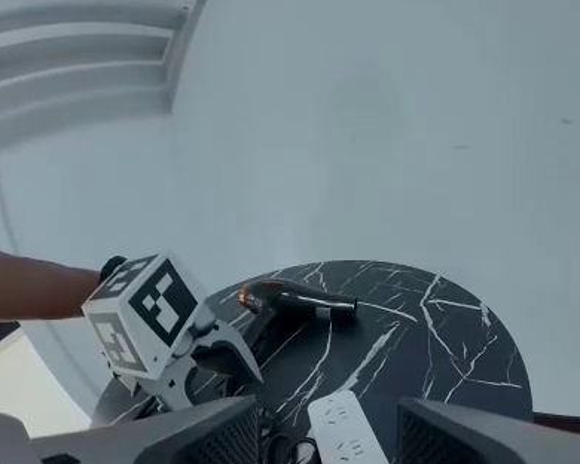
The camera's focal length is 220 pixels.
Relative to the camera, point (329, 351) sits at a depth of 11.4 in.
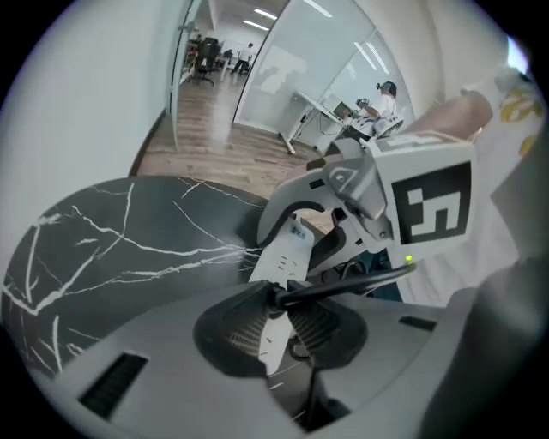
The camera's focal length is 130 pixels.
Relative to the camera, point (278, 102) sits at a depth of 57.5 in.
